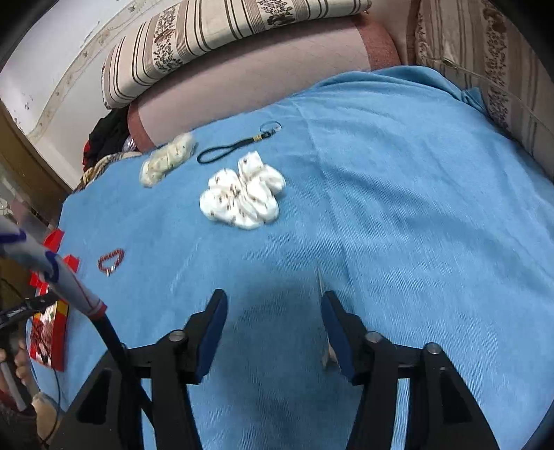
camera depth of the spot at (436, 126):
8.4in
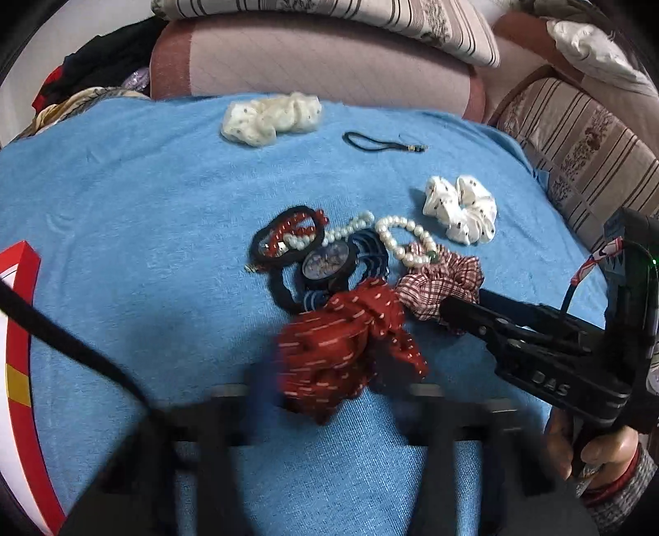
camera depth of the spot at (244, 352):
5.6in
